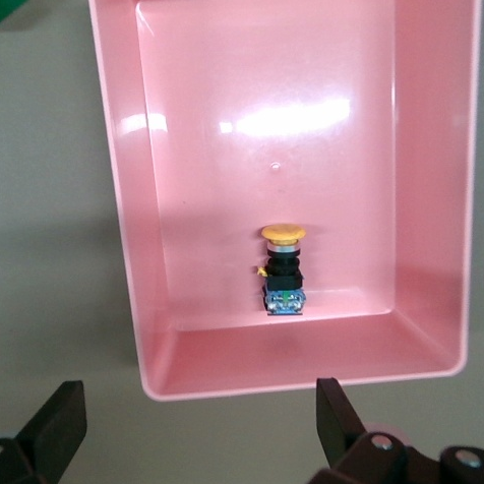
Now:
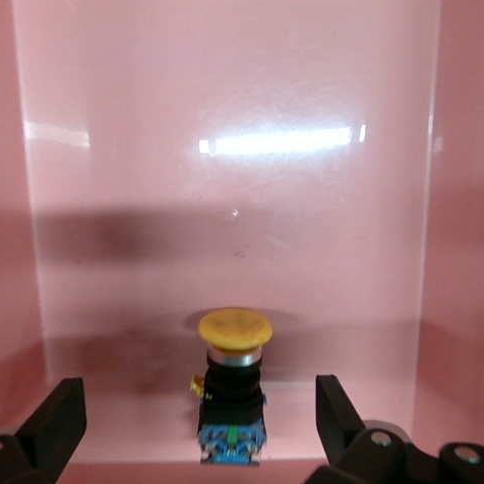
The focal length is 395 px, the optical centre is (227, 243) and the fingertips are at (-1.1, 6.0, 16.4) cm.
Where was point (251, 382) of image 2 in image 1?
[295, 263]
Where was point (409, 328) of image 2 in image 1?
[389, 231]
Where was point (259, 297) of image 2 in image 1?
[296, 216]
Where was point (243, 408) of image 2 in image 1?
[291, 278]
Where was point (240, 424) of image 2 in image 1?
[290, 289]
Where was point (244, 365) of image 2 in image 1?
[291, 251]
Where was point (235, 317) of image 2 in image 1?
[283, 226]
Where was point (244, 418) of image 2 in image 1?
[292, 285]
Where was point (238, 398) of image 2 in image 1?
[288, 272]
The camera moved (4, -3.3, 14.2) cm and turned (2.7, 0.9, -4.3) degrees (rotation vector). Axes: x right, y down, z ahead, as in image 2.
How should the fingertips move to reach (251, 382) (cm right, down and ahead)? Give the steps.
In image 1: (295, 263)
Lens distortion: small
Without the rotation = (295, 263) rotated by (-2.7, -0.9, 4.3) degrees = (286, 286)
Parallax in y = 286 - 382 = -96 px
Pixels from centre = 286 - 243 = 43 px
Depth = (focal length * move down - pixels from centre * move ahead) / parallax = (395 * (-3.3) - 43 * 14.2) / (-96) = (-1303.5 - 610.6) / (-96) = -1914.1 / (-96) = 19.9 cm
Right of the camera = (x - centre x) * depth / focal length = (251 - 227) * 19.9 / 395 = 1.2 cm
Down from the camera = (y - centre y) * depth / focal length = (382 - 243) * 19.9 / 395 = 7.0 cm
Offset = (right, down, depth) - fingertips = (1.2, 7.0, 19.9) - (-1.1, 6.0, 16.4) = (2.3, 1.0, 3.5) cm
Between the fingers? no
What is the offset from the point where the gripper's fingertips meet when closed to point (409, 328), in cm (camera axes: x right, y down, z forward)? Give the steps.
In image 1: (389, 231)
Lens distortion: small
Without the rotation = (389, 231) rotated by (-2.7, -0.9, 4.3) degrees = (382, 261)
Parallax in y = 261 - 328 = -67 px
Pixels from centre = 261 - 243 = 18 px
Depth = (focal length * move down - pixels from centre * move ahead) / parallax = (395 * (-3.3) - 18 * 14.2) / (-67) = (-1303.5 - 255.6) / (-67) = -1559.1 / (-67) = 23.3 cm
Right of the camera ≈ 10.9 cm
Down from the camera ≈ 5.1 cm
Offset = (right, down, depth) - fingertips = (10.9, 5.1, 23.3) - (-1.1, 6.0, 16.4) = (12.0, -0.9, 6.9) cm
Between the fingers? no
